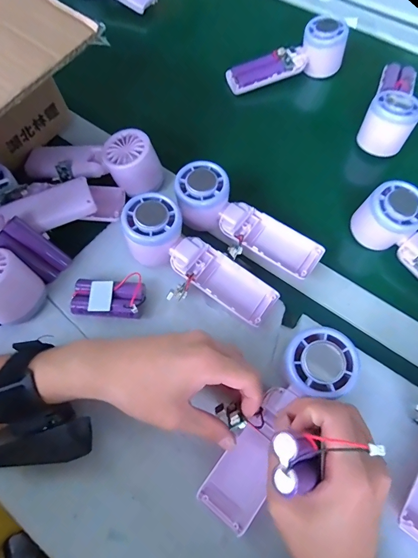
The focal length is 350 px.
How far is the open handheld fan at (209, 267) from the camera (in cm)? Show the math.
Endpoints: (124, 205), (260, 322)
Real size ≈ 17.6 cm
Apparent size = sqrt((260 - 124)^2 + (322 - 205)^2) = 179 px
Depth = focal length * real size / apparent size = 350 * 17.6 / 179 = 34.4 cm
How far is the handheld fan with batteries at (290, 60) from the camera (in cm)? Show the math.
Endpoints: (234, 95), (347, 26)
Real size ≈ 18.2 cm
Apparent size = sqrt((347 - 234)^2 + (95 - 26)^2) = 132 px
Depth = focal length * real size / apparent size = 350 * 18.2 / 132 = 48.3 cm
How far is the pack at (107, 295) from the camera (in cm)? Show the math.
Endpoints: (73, 293), (145, 297)
Real size ≈ 7.0 cm
Apparent size = sqrt((145 - 73)^2 + (297 - 293)^2) = 72 px
Depth = focal length * real size / apparent size = 350 * 7.0 / 72 = 34.0 cm
